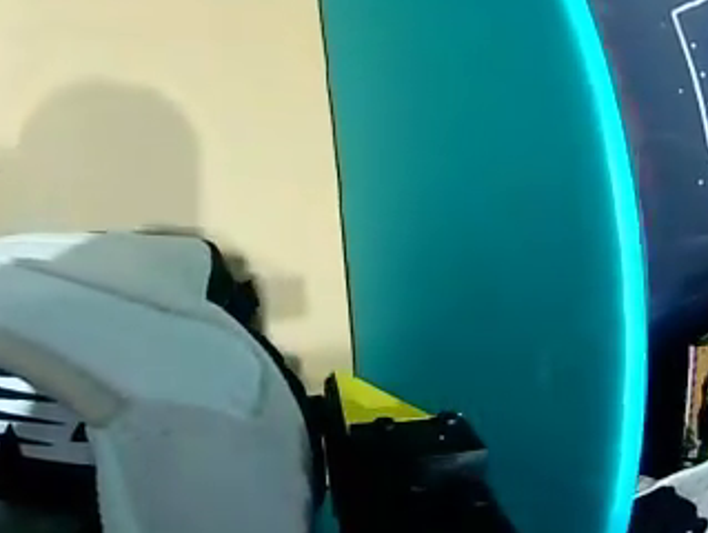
Operator: What is the distance between the camera and pixel <564, 329>, in millimetres?
Robot: About 103 millimetres.
Operator: How far back from pixel <120, 356> is pixel <145, 92> along the optical axis, in millimetres?
Robot: That's about 103 millimetres.
Operator: How much further from the camera does pixel <496, 254> appear to be than pixel <143, 509>, in millimetres?
Robot: Around 67 millimetres, I think.
